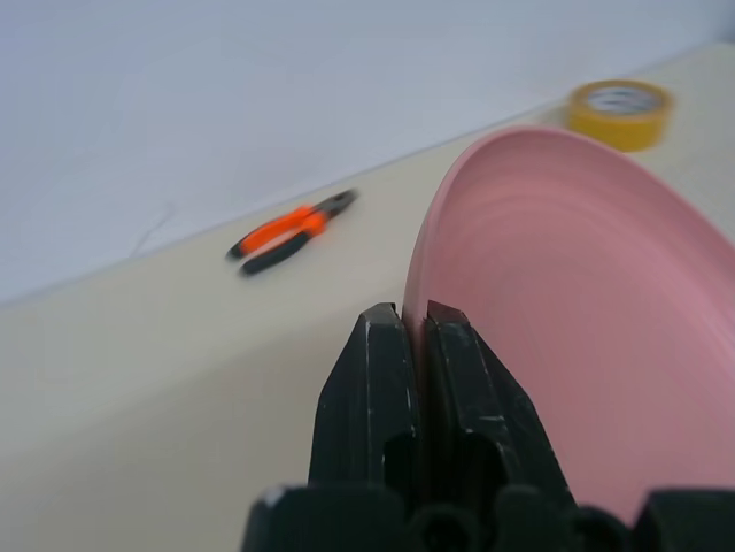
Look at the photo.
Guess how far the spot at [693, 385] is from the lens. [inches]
Approximately 7.3 inches.

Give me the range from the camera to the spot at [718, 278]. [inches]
Approximately 7.8 inches.

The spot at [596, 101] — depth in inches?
Approximately 20.0 inches.

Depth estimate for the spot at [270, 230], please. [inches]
Approximately 17.9 inches.

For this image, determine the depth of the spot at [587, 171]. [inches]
Approximately 7.2 inches.

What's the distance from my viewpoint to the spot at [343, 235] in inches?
Approximately 17.8 inches.

